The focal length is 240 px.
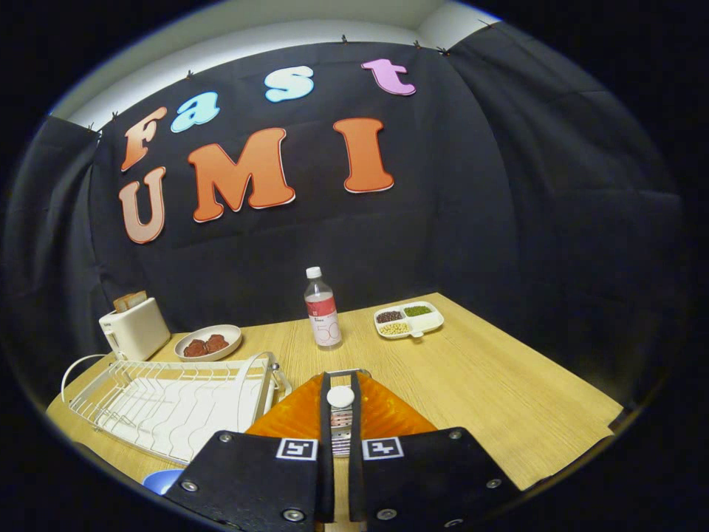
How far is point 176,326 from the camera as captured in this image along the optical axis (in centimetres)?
70.1

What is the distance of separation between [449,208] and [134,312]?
1.009m

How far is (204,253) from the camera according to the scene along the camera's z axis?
678mm

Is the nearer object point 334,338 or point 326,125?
point 334,338

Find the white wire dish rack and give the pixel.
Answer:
(176,406)

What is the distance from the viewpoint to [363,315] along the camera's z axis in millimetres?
618

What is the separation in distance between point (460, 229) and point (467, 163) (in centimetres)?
26.5

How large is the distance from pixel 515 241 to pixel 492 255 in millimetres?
95

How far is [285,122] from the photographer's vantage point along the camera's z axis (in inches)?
25.19

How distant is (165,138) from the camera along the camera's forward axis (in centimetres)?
57.8

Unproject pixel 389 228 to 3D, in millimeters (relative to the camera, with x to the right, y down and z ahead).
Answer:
(109, -133, 737)

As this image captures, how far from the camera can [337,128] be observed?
66.4 centimetres

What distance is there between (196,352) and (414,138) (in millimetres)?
970

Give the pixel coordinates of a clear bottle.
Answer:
(322,310)

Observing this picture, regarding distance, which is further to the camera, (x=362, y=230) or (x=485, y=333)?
(x=362, y=230)

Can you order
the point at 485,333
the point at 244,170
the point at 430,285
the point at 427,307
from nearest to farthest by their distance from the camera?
1. the point at 485,333
2. the point at 427,307
3. the point at 244,170
4. the point at 430,285

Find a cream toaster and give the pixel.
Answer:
(134,328)

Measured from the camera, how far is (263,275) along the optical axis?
2.337 feet

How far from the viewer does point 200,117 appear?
0.588 m

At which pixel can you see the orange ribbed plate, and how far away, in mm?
[394, 416], 84 mm

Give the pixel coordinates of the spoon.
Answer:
(340, 398)

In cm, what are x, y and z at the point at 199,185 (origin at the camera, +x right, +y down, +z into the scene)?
(-50.6, -31.6, 63.9)
